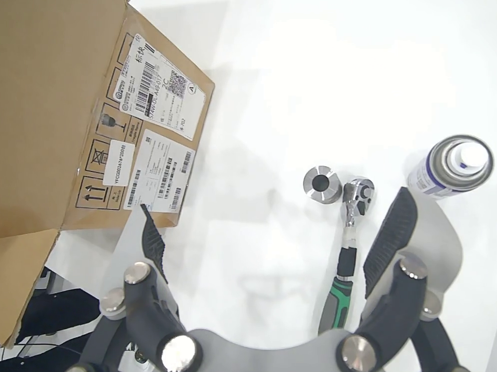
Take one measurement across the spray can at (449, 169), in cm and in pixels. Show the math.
Real size ≈ 4.2 cm
Endpoints: (441, 140), (457, 194)
Size in pixels = √((457 - 441)² + (194 - 140)²) = 56 px
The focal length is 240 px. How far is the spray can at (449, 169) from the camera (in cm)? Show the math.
Depth = focal length · real size / size in pixels = 240 · 4.2 / 56 = 18.0 cm
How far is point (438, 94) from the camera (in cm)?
27.1
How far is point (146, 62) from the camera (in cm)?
26.2
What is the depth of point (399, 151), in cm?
27.8
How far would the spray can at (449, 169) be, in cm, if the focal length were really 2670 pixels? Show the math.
Depth = focal length · real size / size in pixels = 2670 · 4.2 / 56 = 200.2 cm
